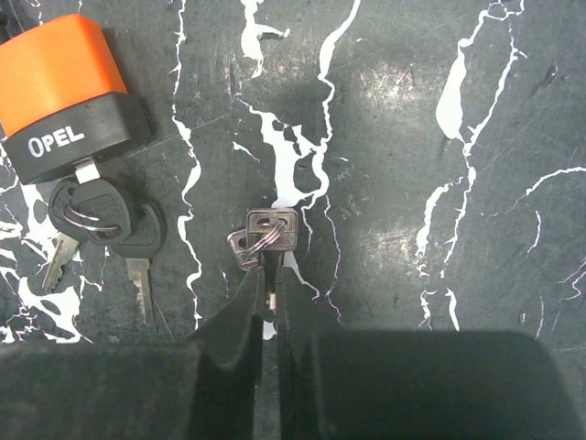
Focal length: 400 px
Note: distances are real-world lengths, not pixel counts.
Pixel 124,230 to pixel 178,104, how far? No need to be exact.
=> 2 inches
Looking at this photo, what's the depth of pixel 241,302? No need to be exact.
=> 4 inches, roughly.
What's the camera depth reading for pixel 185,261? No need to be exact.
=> Depth: 6 inches.
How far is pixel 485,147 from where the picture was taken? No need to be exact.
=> About 5 inches from the camera.
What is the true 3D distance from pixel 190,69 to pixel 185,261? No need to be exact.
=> Looks like 3 inches.
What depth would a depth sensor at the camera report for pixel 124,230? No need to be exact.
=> Maybe 5 inches.
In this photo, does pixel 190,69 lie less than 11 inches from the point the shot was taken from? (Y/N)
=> Y
